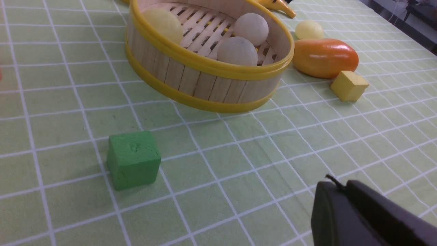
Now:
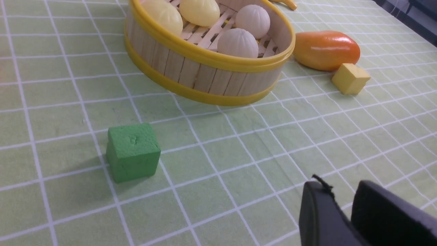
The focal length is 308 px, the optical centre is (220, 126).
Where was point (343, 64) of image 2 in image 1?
[342, 71]
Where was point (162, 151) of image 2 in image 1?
[162, 159]
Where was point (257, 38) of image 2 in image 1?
[256, 46]
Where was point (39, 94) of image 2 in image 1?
[40, 101]
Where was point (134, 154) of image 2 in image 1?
[134, 162]
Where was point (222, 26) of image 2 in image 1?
[221, 34]
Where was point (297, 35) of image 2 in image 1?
[296, 43]
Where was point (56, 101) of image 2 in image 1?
[57, 109]
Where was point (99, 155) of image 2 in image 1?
[100, 163]
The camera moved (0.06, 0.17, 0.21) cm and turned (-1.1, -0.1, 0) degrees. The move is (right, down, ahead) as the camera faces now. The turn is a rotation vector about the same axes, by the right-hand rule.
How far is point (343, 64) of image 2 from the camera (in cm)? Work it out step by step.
Same point in image 1: (342, 71)
Lens distortion: small
Without the rotation = (342, 71) rotated by (1.1, 0.1, 0) degrees = (343, 65)
Shift in y = 65 - 64 = 1 px, too small to triangulate
Depth ~ 48.0 cm
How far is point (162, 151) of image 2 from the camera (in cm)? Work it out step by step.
Same point in image 1: (162, 159)
Lens distortion: small
Without the rotation = (162, 159) rotated by (1.1, 0.1, 0) degrees = (163, 153)
Shift in y = 153 - 151 = 2 px, too small to triangulate
Depth ~ 29.6 cm
